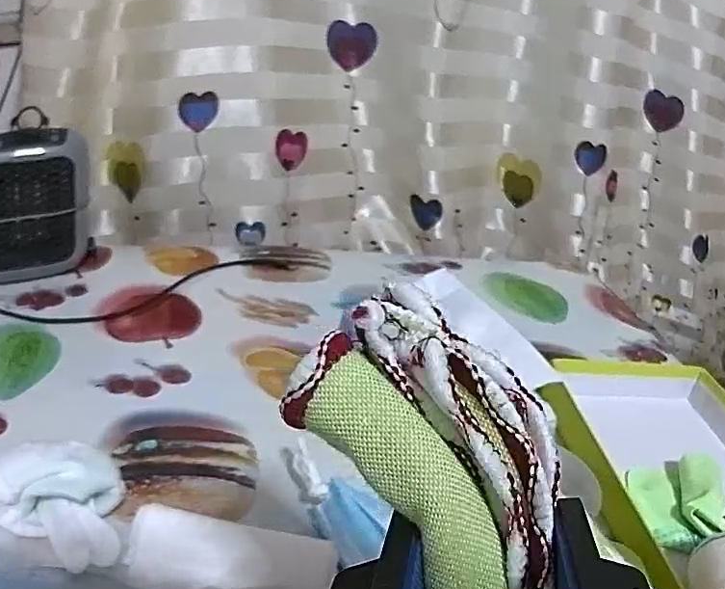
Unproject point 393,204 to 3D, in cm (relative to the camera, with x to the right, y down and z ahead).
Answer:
(3.8, -11.7, 77.1)

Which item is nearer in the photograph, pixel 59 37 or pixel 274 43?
pixel 59 37

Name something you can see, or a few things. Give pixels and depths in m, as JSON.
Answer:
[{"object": "folded green towel", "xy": [433, 470], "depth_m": 0.100}, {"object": "folded white cloth", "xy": [217, 557], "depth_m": 0.252}, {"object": "knotted white sock", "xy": [53, 499], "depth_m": 0.257}]

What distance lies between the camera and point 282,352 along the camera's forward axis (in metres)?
0.450

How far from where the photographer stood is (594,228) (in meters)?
0.809

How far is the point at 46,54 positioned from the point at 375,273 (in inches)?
16.98

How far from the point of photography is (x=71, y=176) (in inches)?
18.90

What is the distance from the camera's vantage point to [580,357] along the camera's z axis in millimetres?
502

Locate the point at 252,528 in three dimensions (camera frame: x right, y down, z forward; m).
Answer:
(-0.057, 0.110, 0.269)

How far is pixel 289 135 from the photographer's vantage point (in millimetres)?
683

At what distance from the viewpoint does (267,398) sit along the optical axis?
39.8cm

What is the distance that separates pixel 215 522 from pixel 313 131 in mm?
528

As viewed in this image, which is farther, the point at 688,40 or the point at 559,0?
the point at 688,40

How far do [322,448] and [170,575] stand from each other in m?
0.136

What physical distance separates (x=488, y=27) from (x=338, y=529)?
1.992ft

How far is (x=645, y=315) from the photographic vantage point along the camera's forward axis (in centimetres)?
92.7

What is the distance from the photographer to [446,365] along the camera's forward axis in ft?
0.353
